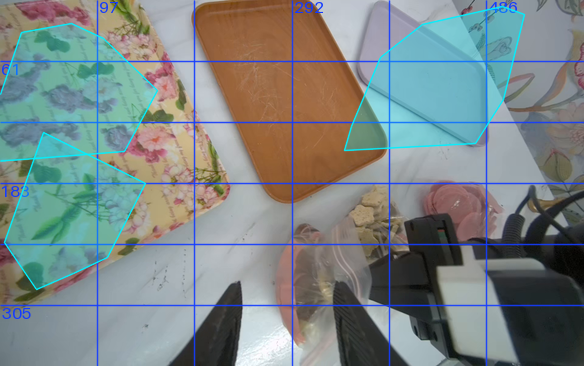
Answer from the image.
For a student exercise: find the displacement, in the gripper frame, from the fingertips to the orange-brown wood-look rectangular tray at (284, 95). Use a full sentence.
The arm brings its fingertips to the orange-brown wood-look rectangular tray at (284, 95) by translating the gripper 7 mm to the left, 53 mm up and 267 mm forward.
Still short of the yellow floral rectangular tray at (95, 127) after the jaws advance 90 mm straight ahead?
yes
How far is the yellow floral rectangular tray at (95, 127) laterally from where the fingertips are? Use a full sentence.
The left/right displacement of the yellow floral rectangular tray at (95, 127) relative to the tool tip is 215 mm to the left.
